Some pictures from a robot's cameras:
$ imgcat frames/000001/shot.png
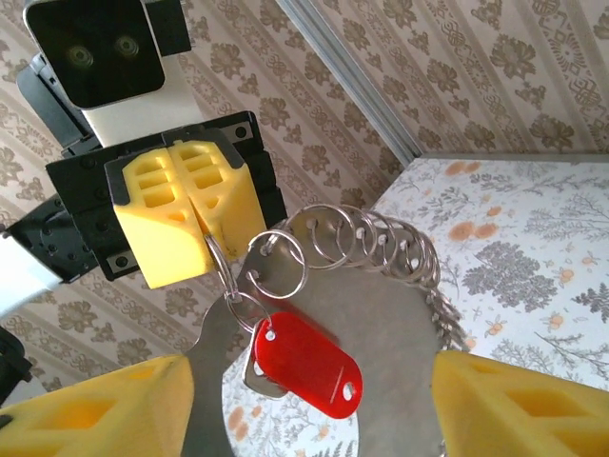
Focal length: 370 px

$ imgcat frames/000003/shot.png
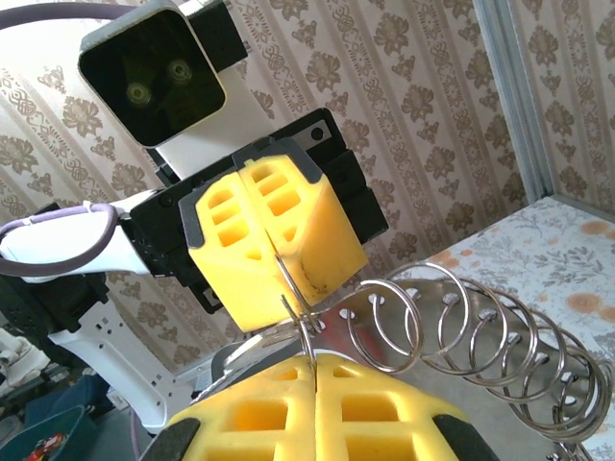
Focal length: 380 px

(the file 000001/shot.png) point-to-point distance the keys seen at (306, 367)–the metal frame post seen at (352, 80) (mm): 770
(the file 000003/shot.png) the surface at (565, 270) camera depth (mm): 593
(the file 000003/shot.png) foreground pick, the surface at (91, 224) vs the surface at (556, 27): surface at (91, 224)
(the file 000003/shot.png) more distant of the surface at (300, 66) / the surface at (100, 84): surface at (300, 66)
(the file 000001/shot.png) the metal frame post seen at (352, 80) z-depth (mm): 807
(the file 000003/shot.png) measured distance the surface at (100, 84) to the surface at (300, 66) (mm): 608
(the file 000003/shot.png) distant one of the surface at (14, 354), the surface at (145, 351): surface at (14, 354)
